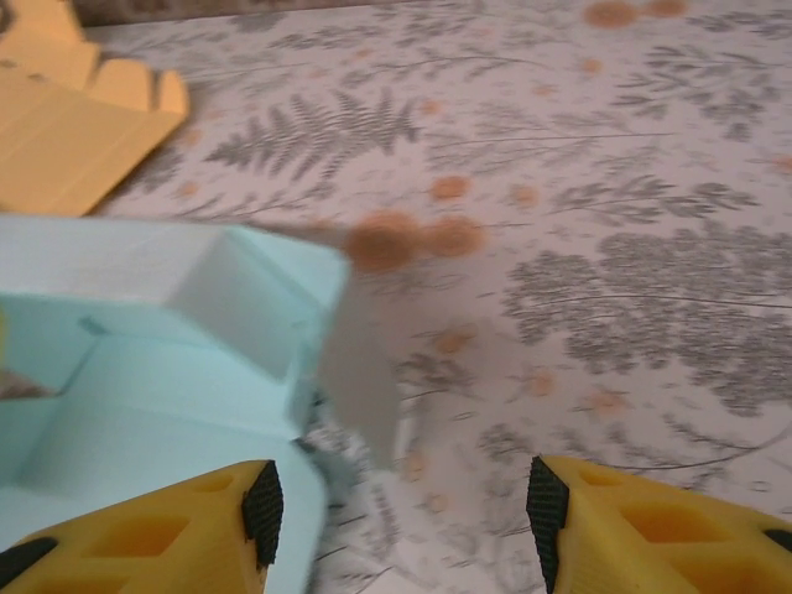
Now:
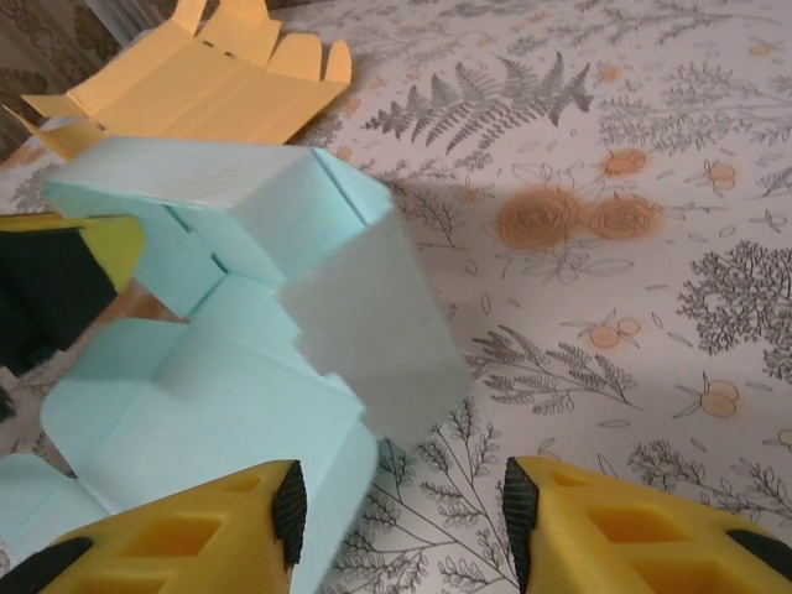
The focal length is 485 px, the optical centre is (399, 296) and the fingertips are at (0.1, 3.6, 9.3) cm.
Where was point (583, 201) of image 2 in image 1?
[419, 224]
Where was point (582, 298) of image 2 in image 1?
[427, 312]
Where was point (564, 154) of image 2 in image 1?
[399, 181]
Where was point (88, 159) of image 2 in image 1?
out of view
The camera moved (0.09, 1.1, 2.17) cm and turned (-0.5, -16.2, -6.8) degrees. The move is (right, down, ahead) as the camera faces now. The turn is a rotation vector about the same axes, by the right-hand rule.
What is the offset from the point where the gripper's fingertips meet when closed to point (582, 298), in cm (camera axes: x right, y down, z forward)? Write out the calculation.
Match in image 1: (427, 312)
Lens distortion: small
With the camera's turn undone = (427, 312) rotated by (0.5, 16.2, 6.8) degrees = (568, 320)
Parallax in y = 320 - 298 = 22 px
Pixels from centre = 320 - 296 = 24 px
Depth = (focal length · move down - pixels from centre · move ahead) / parallax = (485 · 1.1 - 24 · 2.17) / 22 = (533.5 - 52.08) / 22 = 481.42 / 22 = 21.9 cm
Right of the camera = (x - centre x) · depth / focal length = (582 - 399) · 21.9 / 485 = 8.3 cm
Down from the camera = (y - centre y) · depth / focal length = (298 - 296) · 21.9 / 485 = 0.1 cm
From the fingertips = (right, down, depth) - fingertips = (8.3, 0.1, 21.9) - (0.1, 3.6, 9.3) = (8.2, -3.5, 12.6) cm
If I closed now, would that point be between the fingertips? no
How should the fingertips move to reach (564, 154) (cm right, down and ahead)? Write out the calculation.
Match in image 1: (399, 181)
Lens distortion: small, but the shift is too small to rely on once the turn is undone
Depth by eye ≈ 27.4 cm
Right of the camera = (x - centre x) · depth / focal length = (564 - 399) · 27.4 / 485 = 9.3 cm
Down from the camera = (y - centre y) · depth / focal length = (154 - 296) · 27.4 / 485 = -8.0 cm
From the fingertips = (right, down, depth) - fingertips = (9.3, -8.0, 27.4) - (0.1, 3.6, 9.3) = (9.2, -11.6, 18.1) cm
If I closed now, would that point be between the fingertips? no
